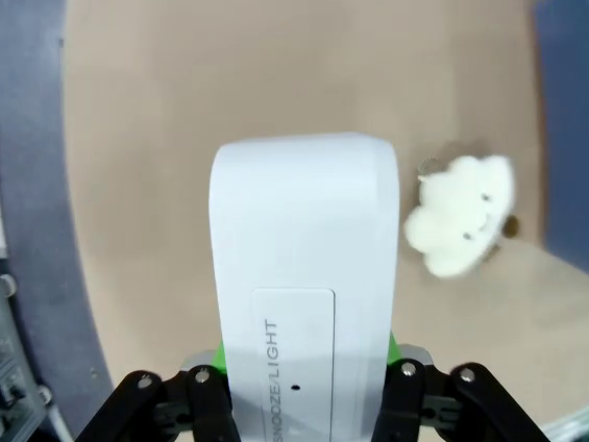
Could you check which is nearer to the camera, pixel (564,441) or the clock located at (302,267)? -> The clock located at (302,267).
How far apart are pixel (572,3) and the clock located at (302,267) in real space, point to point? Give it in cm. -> 30.2 centimeters.
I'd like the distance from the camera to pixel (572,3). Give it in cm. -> 20.2 centimeters.
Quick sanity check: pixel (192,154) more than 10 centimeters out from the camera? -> Yes.
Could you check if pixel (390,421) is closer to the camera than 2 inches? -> No.
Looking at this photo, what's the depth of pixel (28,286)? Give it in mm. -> 1109 millimeters.
